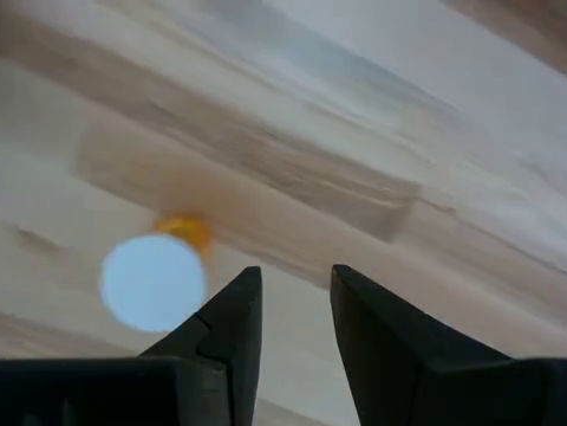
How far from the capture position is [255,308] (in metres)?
0.083

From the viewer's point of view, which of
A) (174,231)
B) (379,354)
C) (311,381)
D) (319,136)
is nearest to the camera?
(379,354)

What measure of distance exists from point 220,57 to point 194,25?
0.070 feet

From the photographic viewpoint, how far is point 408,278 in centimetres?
24.7

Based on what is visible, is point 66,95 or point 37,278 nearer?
point 66,95

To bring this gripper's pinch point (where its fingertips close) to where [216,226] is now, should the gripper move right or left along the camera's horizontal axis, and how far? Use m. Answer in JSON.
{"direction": "left", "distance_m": 0.044}

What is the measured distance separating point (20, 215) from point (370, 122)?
214 mm

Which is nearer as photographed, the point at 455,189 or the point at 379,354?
the point at 379,354

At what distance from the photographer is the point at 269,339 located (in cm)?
24.8

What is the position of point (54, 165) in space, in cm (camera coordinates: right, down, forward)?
(-13.3, -2.8, 21.4)

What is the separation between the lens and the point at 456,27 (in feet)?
0.709

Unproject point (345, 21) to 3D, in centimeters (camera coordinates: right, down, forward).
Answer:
(3.3, -10.4, 21.1)

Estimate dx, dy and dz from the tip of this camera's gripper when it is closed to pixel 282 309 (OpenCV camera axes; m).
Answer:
(-0.004, 0.041, 0.135)

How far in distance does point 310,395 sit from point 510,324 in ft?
0.466

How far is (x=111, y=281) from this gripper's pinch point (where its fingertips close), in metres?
0.095

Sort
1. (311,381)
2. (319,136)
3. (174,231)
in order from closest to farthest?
1. (174,231)
2. (319,136)
3. (311,381)

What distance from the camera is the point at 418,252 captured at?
0.244 meters

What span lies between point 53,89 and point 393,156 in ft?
0.648

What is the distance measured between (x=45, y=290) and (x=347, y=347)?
0.705 ft

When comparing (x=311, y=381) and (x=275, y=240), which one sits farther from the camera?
(x=311, y=381)

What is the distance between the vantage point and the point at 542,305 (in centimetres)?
25.9

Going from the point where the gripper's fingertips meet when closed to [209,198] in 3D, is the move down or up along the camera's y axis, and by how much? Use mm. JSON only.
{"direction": "up", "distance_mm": 29}

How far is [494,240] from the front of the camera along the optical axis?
0.246 metres

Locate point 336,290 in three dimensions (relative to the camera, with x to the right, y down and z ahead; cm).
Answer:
(1.4, 2.0, 10.1)

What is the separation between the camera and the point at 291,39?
21.0 cm

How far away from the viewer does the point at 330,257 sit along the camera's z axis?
0.786 ft

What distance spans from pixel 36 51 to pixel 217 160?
115 millimetres
